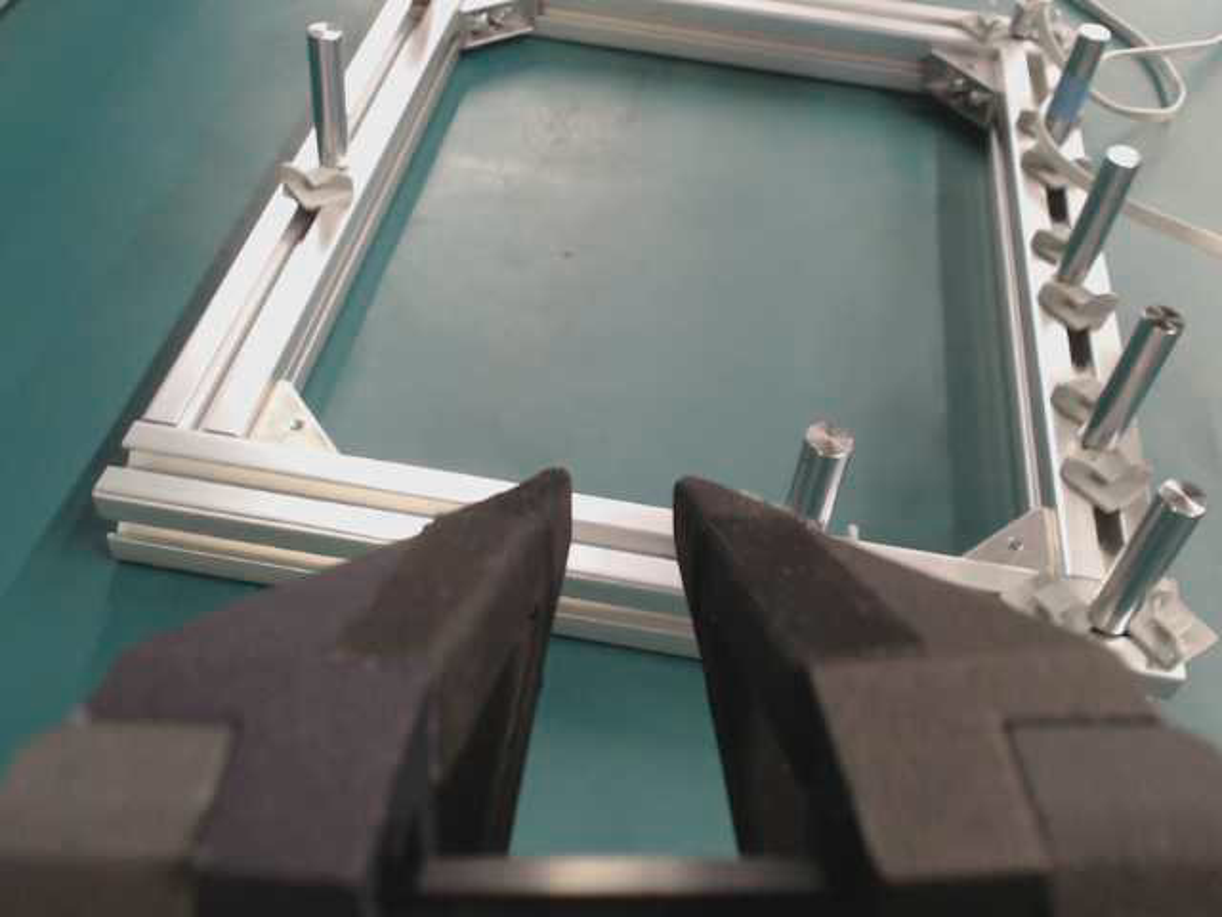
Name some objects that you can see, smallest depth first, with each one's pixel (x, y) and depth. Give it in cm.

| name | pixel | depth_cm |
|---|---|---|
| metal rod | [1175, 511] | 29.7 |
| metal rod | [825, 453] | 30.2 |
| metal rod | [1150, 346] | 34.8 |
| aluminum frame | [226, 472] | 35.6 |
| metal rod | [1119, 167] | 39.9 |
| metal rod | [323, 39] | 41.4 |
| metal rod | [1070, 98] | 47.7 |

